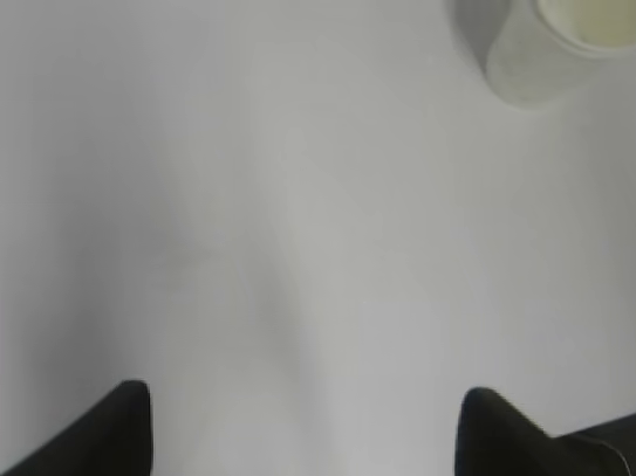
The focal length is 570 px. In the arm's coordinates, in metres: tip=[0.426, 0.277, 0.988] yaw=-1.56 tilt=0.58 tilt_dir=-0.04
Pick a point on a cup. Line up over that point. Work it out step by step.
Cup: at (563, 40)
Spot straight below the gripper: (293, 396)
Error right in the image ≈ 0.132 m
Error up in the image ≈ 0.176 m
Image right, in the arm's axes = (cos(yaw), sin(yaw)) = (cos(-1.56), sin(-1.56)) = (0.011, -1.000)
Image up, in the arm's axes = (-sin(yaw), cos(yaw)) = (1.000, 0.011)
Move = error right · image right + error up · image up = 0.132 · (0.011, -1.000) + 0.176 · (1.000, 0.011) = (0.177, -0.130) m
New position = tip + move = (0.426, 0.277) + (0.177, -0.130) = (0.603, 0.147) m
Length of the move = √(0.177² + (-0.130)²) = 0.220 m
Lined up already (within 0.02 m)? 0.220 ≥ 0.02, so no
